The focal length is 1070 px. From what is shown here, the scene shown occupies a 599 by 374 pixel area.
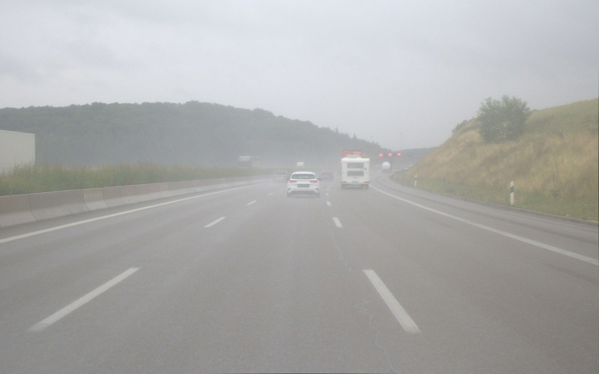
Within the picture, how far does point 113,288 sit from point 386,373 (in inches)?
239

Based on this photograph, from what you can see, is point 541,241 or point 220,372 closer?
point 220,372

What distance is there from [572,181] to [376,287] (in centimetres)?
3668

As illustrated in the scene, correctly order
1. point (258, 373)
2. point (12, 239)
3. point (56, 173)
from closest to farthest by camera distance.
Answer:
point (258, 373), point (12, 239), point (56, 173)

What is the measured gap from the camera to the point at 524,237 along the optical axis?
24177 millimetres

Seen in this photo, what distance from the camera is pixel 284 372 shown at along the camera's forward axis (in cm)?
791

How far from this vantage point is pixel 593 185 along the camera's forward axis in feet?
148

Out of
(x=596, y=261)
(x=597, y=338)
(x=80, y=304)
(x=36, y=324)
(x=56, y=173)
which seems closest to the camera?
(x=597, y=338)

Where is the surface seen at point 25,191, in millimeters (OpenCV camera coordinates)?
(-7558, 222, 29649)

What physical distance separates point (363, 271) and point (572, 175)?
37455 mm

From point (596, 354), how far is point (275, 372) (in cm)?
294

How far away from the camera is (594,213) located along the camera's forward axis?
35765mm

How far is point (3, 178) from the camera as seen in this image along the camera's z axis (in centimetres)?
2858

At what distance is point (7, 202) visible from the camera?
86.6 ft

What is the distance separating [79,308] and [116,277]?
3.41 metres

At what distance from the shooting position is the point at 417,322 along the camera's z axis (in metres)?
10.6

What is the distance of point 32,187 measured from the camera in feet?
97.8

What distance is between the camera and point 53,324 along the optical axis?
1045cm

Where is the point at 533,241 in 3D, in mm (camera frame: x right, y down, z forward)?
(5071, 1248, 22942)

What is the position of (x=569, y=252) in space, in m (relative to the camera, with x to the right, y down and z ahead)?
(5.08, 1.28, 19.95)

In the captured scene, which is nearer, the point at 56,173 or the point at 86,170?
the point at 56,173

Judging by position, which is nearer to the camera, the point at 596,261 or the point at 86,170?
the point at 596,261

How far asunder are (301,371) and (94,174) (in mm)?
32956
